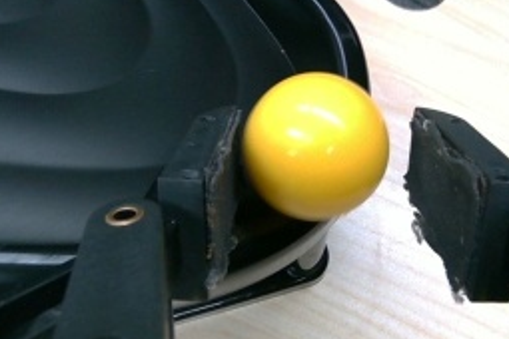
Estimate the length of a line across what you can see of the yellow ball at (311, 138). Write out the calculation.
Actual span ≈ 3.2 cm
Opposite edges: (283, 83), (347, 209)
Span in the image = √((347 − 283)² + (209 − 83)²) = 141 px
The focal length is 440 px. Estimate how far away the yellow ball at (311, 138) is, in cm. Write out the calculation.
Distance from the camera = focal length × actual span ÷ span in the image = 440 × 3.2 ÷ 141 = 10.0 cm
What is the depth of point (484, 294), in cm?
7.6
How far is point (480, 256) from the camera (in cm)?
7.4
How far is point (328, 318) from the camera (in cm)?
19.8
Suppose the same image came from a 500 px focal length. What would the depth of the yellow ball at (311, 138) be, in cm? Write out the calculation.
Distance from the camera = focal length × actual span ÷ span in the image = 500 × 3.2 ÷ 141 = 11.3 cm
